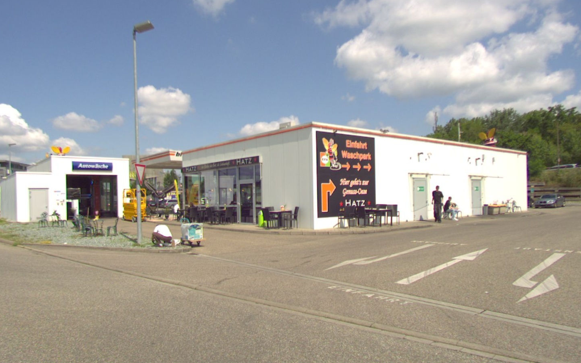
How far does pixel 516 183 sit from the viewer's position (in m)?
30.7

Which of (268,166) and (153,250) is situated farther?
(268,166)

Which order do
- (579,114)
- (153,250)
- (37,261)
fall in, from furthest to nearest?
(579,114)
(153,250)
(37,261)

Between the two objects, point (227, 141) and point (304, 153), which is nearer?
point (304, 153)

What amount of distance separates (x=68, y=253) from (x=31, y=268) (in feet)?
8.75

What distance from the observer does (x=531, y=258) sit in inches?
365

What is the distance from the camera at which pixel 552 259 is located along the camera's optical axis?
9.13m

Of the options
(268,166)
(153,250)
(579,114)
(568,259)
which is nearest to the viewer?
(568,259)

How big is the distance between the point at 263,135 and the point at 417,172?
8083 mm

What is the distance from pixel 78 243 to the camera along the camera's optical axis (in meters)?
14.1

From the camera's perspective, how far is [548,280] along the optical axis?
713 cm

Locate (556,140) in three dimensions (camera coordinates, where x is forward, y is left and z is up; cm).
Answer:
(8208, -5133, 767)

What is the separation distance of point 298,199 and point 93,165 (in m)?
18.5

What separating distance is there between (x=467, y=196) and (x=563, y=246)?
49.8ft

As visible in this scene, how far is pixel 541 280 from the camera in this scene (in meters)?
7.23

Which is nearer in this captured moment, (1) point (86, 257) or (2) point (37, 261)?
(2) point (37, 261)

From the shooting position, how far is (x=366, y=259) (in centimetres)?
996

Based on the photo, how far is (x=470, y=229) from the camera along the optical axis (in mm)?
17087

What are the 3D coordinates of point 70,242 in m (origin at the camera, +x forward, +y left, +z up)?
(14.62, 8.28, -2.21)

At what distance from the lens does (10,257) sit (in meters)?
11.2

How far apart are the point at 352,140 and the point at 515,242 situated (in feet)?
27.0

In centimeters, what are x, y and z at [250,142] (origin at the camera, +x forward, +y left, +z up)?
(2018, 201, 189)

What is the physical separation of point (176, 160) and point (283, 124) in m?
16.0
